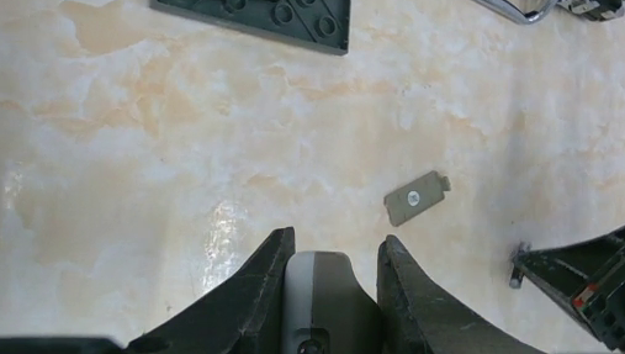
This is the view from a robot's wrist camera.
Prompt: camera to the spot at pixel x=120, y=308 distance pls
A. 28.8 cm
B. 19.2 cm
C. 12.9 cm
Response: A

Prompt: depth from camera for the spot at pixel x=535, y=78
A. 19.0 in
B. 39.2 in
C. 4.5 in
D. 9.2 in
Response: A

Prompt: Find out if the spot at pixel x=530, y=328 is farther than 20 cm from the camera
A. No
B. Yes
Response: B

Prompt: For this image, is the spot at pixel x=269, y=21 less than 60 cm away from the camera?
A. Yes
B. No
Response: A

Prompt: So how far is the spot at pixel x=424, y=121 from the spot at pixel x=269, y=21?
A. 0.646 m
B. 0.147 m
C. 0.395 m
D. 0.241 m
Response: B

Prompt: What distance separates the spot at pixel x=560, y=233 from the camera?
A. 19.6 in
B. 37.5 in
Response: A

